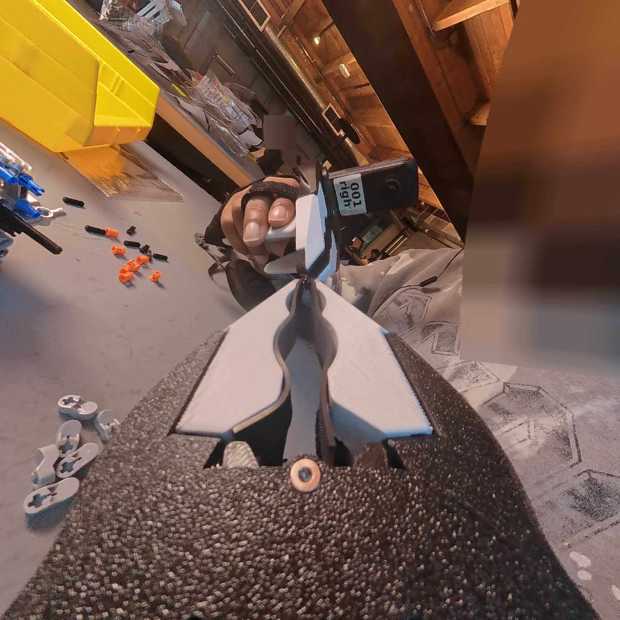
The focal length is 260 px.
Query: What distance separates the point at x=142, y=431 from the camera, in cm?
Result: ~6.4 cm
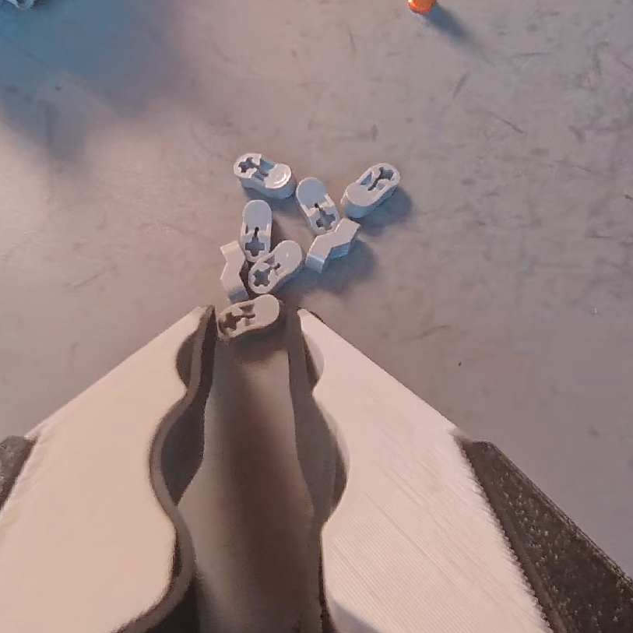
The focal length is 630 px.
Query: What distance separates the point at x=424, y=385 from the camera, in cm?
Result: ~15.2 cm
